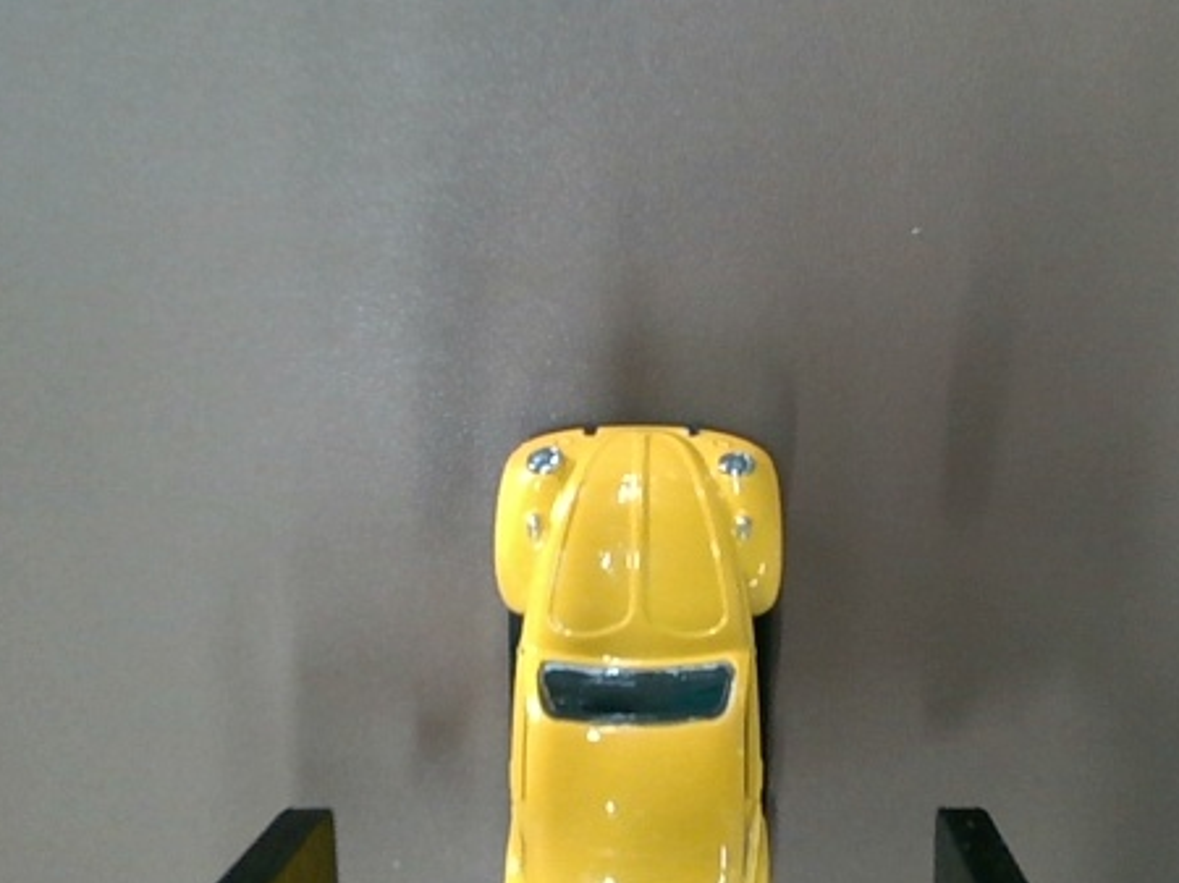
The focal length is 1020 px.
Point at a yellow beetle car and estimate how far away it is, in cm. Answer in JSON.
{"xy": [637, 530], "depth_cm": 15.7}
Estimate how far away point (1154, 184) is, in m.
0.18
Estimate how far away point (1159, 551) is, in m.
0.19
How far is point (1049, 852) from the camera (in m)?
0.20
